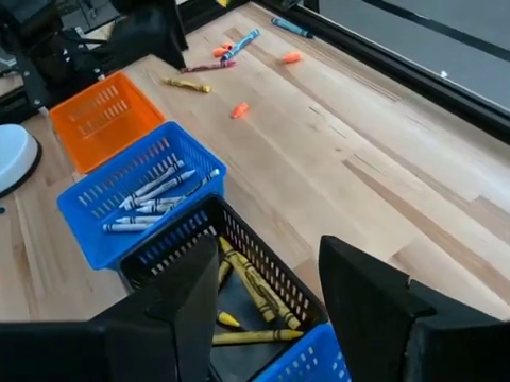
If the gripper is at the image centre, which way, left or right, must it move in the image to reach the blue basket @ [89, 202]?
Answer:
left
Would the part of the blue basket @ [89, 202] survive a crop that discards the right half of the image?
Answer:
yes
